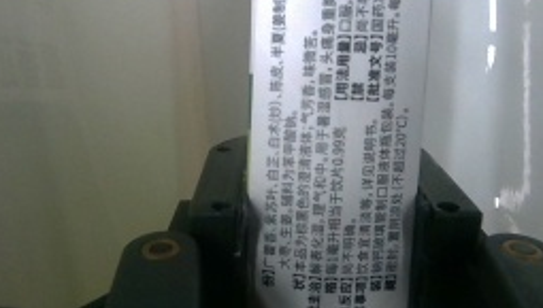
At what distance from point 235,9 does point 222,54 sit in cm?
1.7

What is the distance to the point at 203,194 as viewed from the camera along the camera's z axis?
3.31 inches

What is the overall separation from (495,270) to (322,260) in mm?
27

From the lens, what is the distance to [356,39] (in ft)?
0.250

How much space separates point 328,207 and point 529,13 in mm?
127

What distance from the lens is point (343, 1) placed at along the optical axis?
0.075m

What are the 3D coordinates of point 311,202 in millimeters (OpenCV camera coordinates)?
(7, 8, 80)

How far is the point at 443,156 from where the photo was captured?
172mm

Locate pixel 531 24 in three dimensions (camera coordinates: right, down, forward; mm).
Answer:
(90, -45, 161)

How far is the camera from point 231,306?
0.081m

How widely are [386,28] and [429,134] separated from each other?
10.4 cm

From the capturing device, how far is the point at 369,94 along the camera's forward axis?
3.05 inches

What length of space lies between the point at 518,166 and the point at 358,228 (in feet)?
0.389

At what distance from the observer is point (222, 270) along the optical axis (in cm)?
7.9

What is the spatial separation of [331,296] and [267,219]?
0.057 feet

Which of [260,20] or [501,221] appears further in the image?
[501,221]

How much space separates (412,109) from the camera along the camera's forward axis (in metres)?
0.079

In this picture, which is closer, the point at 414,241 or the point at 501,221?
the point at 414,241

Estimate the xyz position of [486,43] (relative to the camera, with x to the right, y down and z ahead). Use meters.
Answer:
(0.076, -0.039, 0.164)

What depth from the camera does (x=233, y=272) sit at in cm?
8.0

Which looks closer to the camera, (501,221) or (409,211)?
(409,211)
